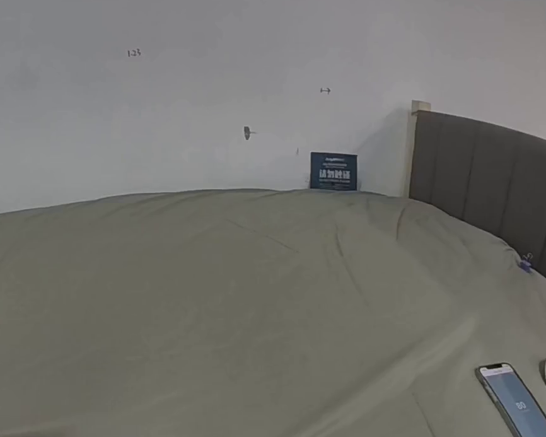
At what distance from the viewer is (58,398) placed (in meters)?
0.280

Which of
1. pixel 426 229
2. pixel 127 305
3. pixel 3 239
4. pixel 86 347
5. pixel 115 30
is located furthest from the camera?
pixel 115 30

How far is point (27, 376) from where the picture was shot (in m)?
0.298

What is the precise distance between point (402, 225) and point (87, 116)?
96.9 cm

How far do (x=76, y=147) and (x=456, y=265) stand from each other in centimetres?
110.9

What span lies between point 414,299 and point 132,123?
95.3cm

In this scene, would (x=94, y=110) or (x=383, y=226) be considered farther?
(x=94, y=110)

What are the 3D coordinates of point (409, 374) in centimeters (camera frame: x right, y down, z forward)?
(17.4, 16.8, 39.3)

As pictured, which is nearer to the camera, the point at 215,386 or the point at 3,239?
the point at 215,386

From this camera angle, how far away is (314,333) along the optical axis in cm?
44.8

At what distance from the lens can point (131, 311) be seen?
44.6 cm

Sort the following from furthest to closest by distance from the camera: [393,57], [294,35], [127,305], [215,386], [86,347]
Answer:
[393,57] > [294,35] > [127,305] > [86,347] > [215,386]

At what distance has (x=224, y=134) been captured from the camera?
1182 millimetres

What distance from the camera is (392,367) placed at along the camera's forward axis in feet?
1.316

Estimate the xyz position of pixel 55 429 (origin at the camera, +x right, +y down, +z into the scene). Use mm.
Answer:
(-193, 191, 242)

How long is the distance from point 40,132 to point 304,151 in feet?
2.907

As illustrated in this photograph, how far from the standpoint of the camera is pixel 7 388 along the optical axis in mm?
276

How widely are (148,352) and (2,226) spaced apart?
28.84 inches

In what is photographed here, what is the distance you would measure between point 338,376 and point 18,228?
83.9 centimetres

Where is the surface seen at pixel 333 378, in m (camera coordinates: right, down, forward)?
(0.075, 0.168, 0.373)

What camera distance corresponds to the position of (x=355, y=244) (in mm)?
745

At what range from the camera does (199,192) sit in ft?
3.564
